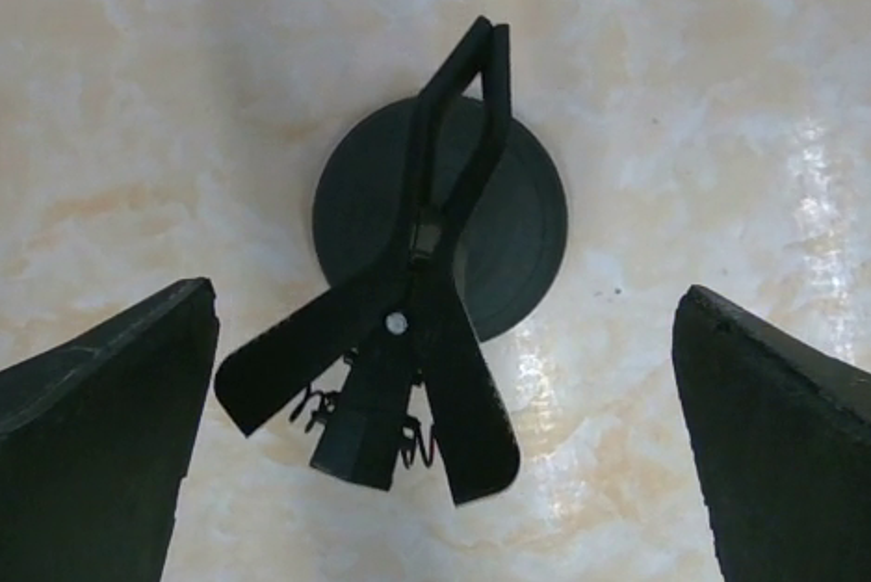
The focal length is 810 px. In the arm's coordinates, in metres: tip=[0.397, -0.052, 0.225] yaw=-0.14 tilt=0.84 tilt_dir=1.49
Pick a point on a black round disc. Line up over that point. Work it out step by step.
Black round disc: at (513, 238)
Spot straight below the gripper: (436, 307)
Error right in the picture ≈ 0.021 m
Error up in the picture ≈ -0.001 m
Picture right, in the arm's axes = (cos(yaw), sin(yaw)) = (cos(-0.14), sin(-0.14)) = (0.990, -0.140)
Picture up, in the arm's axes = (-sin(yaw), cos(yaw)) = (0.140, 0.990)
Move = error right × picture right + error up × picture up = 0.021 × (0.990, -0.140) + (-0.001) × (0.140, 0.990) = (0.021, -0.004) m
Goal = tip + move = (0.397, -0.052) + (0.021, -0.004) = (0.418, -0.056) m
Length of the move = √(0.021² + (-0.004)²) = 0.021 m
Lined up already (within 0.02 m)? 0.021 ≥ 0.02, so no
